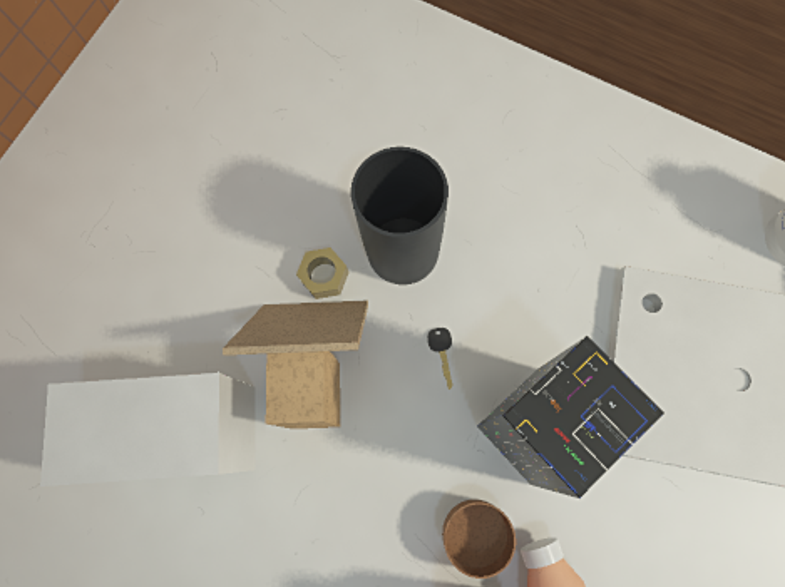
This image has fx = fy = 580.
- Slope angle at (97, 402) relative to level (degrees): 0
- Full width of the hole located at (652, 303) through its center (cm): 1.8
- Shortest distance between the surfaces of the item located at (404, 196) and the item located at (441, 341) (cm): 4.6
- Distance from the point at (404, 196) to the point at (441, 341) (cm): 12.9
